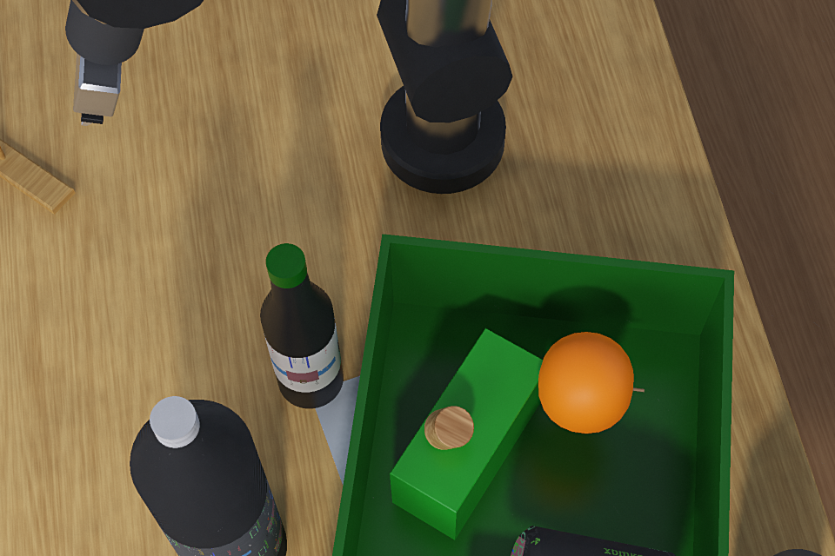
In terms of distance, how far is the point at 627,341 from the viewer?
122.7 cm

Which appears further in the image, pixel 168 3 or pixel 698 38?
pixel 698 38

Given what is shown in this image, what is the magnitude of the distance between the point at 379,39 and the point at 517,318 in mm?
348

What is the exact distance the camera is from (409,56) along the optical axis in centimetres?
115.1

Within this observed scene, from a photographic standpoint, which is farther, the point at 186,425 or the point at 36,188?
the point at 36,188

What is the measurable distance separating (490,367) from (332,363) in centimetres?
13.6

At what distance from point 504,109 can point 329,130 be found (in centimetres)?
17.8

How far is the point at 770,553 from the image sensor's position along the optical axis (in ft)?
3.74

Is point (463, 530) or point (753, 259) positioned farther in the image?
point (753, 259)

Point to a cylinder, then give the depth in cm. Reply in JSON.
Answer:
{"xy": [449, 427], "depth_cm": 107.0}

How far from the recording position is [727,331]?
1102 mm

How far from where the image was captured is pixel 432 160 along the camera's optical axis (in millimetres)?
1280

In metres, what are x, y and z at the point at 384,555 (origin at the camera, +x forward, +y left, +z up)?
(1.140, 0.029, -0.237)

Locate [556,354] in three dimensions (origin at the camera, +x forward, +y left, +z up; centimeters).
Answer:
(108.4, -11.3, -6.2)

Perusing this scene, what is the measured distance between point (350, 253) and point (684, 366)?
330 millimetres

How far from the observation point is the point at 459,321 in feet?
4.06

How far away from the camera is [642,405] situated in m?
1.20

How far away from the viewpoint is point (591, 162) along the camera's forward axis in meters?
1.32
